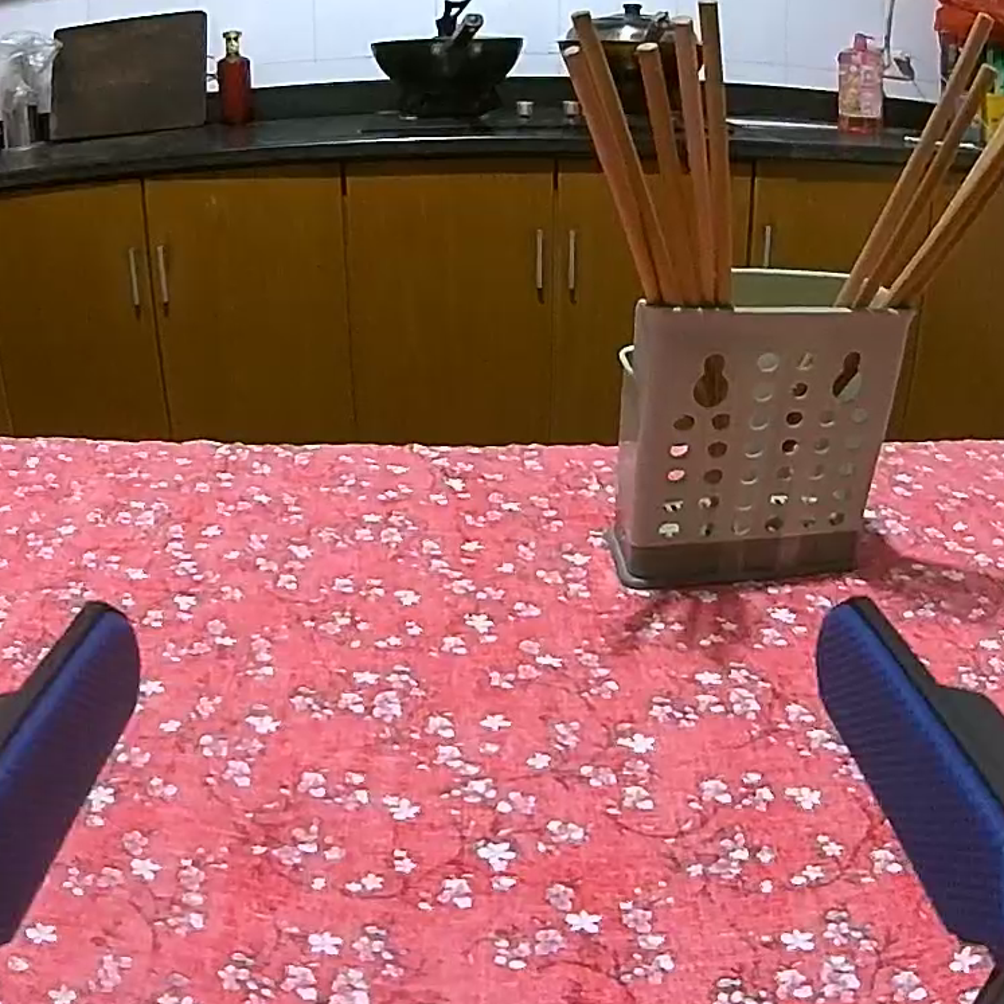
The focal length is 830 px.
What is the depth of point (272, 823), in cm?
25.4
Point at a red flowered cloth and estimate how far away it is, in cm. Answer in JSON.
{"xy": [487, 885], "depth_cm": 23.3}
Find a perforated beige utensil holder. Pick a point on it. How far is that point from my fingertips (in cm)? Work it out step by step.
Where the fingertips would meet: pixel (479, 598), depth ≈ 13.1 cm
Perforated beige utensil holder: pixel (756, 411), depth ≈ 36.2 cm
Forward = object depth − fingertip depth = 36.2 − 13.1 = 23.1 cm
Right of the fingertips ≈ 12.6 cm
Down from the fingertips ≈ -2.1 cm
Total distance = √(forward² + right² + down²) = √(23.1² + 12.6² + (-2.1)²) = 26.4 cm
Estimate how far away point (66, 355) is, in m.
1.521
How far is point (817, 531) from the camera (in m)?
0.393
